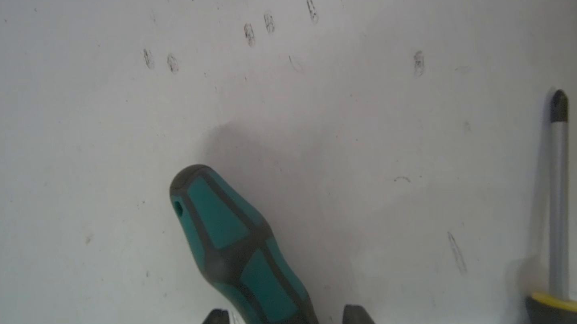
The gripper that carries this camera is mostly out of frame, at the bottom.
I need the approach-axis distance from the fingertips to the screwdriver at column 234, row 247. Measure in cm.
0.9 cm.
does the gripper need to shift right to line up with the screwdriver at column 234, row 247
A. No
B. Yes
A. No
